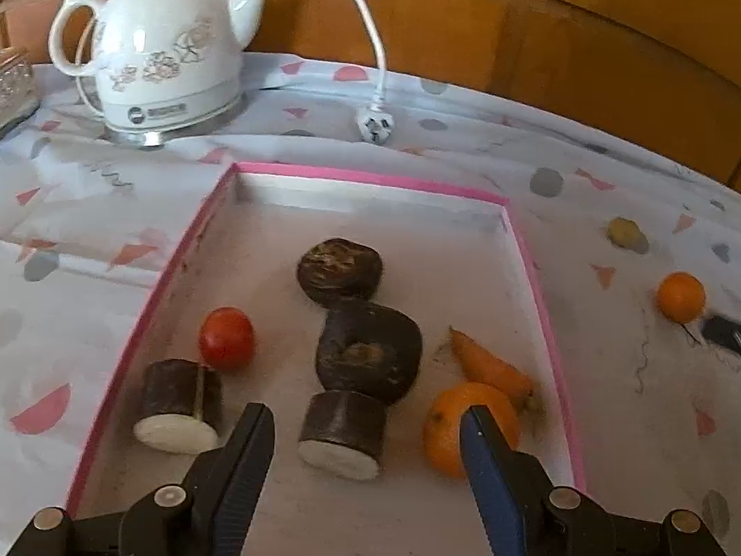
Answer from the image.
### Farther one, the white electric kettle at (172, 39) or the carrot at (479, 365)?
The more distant is the white electric kettle.

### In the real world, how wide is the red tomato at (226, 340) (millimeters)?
Probably around 24 mm.

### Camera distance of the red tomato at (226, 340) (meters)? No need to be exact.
Its depth is about 0.18 m.

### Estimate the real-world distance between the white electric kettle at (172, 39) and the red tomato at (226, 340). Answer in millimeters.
About 272 mm.

